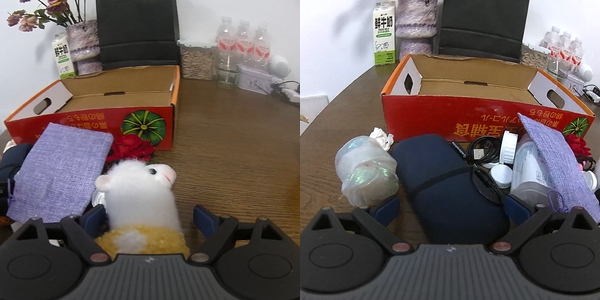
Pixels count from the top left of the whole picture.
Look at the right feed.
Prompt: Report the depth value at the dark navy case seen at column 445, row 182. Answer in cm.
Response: The dark navy case seen at column 445, row 182 sits about 15.2 centimeters away.

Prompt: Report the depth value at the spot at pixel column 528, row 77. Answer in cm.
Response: The spot at pixel column 528, row 77 sits about 38.9 centimeters away.

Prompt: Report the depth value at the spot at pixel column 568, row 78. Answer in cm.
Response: The spot at pixel column 568, row 78 sits about 47.1 centimeters away.

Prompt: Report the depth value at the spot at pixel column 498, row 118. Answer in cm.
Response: The spot at pixel column 498, row 118 sits about 20.8 centimeters away.

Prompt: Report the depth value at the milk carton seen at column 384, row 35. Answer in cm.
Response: The milk carton seen at column 384, row 35 sits about 44.1 centimeters away.

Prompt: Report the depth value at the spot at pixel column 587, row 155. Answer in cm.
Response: The spot at pixel column 587, row 155 sits about 20.3 centimeters away.

